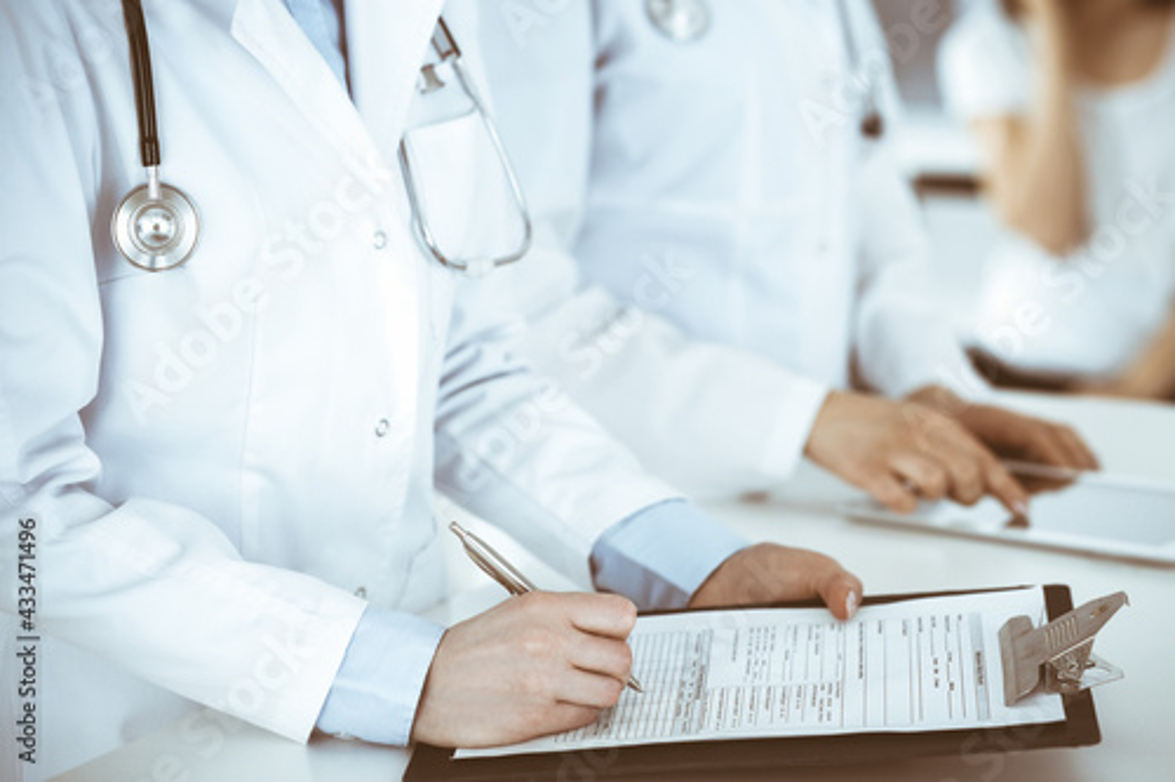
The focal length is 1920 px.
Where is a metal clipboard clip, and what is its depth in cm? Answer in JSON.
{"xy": [1056, 651], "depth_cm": 84.9}
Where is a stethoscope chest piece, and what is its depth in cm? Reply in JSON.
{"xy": [156, 228], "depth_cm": 86.2}
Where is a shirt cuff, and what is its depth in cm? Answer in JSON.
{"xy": [661, 555], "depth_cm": 101.1}
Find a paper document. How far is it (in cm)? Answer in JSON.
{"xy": [814, 672], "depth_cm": 88.8}
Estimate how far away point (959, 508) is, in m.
1.16
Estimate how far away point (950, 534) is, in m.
1.13
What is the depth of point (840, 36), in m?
1.34
